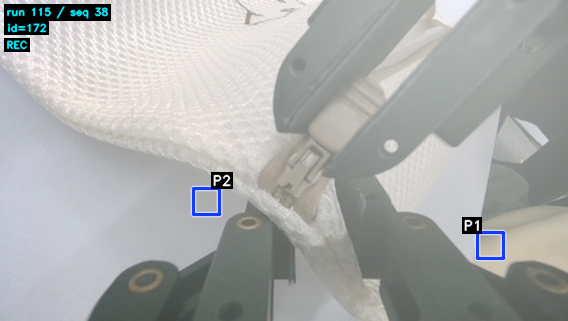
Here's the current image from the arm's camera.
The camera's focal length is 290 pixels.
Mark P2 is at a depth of 12.1 centimetres.
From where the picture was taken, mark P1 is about 21.2 centimetres away.
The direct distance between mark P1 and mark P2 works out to 21.0 centimetres.
